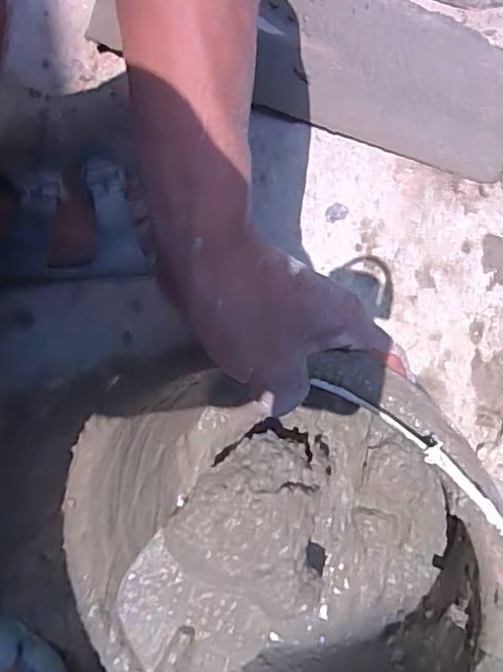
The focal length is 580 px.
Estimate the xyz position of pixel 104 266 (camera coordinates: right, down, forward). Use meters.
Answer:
(-0.123, -0.067, 0.537)

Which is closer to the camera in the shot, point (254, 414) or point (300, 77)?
point (254, 414)

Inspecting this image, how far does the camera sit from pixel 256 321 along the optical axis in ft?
0.838

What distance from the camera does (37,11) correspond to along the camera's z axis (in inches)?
23.94

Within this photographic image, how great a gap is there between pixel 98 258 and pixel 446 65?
1.161 ft

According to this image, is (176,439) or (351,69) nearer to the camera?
(176,439)

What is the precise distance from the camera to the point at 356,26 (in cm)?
48.7

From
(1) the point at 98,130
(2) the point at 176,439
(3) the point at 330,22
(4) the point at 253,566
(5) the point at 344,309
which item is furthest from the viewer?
(1) the point at 98,130

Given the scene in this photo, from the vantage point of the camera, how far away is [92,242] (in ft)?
1.733

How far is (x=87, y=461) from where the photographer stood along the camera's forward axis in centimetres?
38.2

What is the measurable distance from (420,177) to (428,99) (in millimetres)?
75

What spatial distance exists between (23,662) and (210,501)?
0.700 ft

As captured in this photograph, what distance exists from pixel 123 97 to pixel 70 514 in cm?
38.0

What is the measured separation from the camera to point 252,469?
0.379 m

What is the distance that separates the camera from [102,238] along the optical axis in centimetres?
53.1

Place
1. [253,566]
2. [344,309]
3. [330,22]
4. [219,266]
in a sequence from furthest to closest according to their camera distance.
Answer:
[330,22]
[253,566]
[344,309]
[219,266]

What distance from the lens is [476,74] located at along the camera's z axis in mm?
463

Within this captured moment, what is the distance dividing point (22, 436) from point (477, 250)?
1.375 feet

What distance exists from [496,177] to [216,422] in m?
0.332

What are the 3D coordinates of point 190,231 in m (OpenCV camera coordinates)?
(-0.025, -0.047, 0.252)

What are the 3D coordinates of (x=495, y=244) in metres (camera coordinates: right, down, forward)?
(0.228, -0.086, 0.509)

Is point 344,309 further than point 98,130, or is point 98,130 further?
point 98,130

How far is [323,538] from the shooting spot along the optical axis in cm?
43.1
